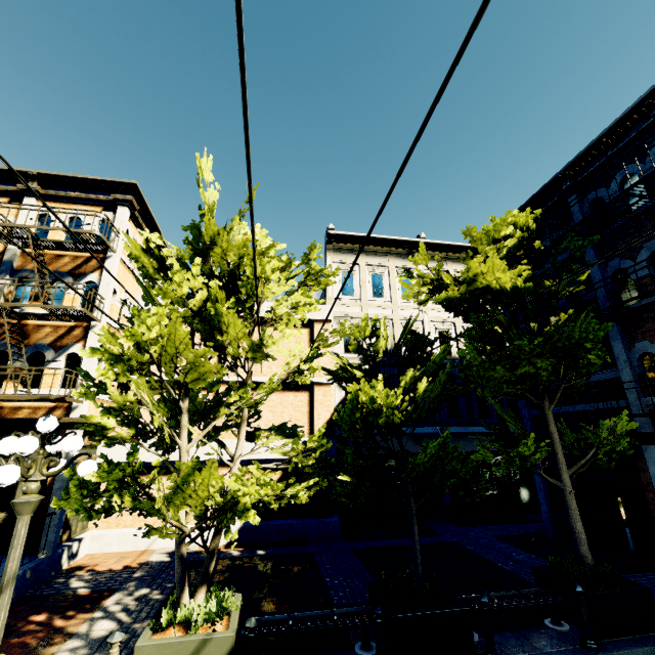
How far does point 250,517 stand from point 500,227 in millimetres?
6815

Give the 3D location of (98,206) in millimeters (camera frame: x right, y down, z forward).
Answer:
(-8414, -4461, 12047)

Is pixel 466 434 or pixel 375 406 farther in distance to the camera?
pixel 466 434

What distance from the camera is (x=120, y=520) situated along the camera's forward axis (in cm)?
1120

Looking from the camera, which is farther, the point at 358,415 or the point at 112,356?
the point at 358,415

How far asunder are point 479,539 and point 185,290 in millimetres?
12247

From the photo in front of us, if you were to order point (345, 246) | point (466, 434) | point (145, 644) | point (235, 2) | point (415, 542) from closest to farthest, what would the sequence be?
point (235, 2) → point (145, 644) → point (415, 542) → point (466, 434) → point (345, 246)

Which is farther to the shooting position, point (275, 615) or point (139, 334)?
point (275, 615)

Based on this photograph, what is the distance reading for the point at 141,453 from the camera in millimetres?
11586

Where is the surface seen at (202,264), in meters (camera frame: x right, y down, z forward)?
(-2.41, -1.21, 6.30)

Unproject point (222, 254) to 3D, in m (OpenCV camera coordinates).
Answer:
(-1.97, -1.37, 6.15)

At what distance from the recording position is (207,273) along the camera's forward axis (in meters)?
6.46

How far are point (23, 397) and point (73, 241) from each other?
513cm

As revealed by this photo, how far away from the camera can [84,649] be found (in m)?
5.55

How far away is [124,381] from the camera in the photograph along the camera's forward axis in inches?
189

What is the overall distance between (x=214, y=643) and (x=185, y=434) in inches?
116

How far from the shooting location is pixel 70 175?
11.8 metres

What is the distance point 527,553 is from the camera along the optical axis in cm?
980

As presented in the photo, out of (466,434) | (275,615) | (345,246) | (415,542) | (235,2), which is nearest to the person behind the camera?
(235,2)

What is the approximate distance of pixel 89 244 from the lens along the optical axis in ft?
35.7

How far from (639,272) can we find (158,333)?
1195 centimetres

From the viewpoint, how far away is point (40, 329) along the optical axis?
34.1ft

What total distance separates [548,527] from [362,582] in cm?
758
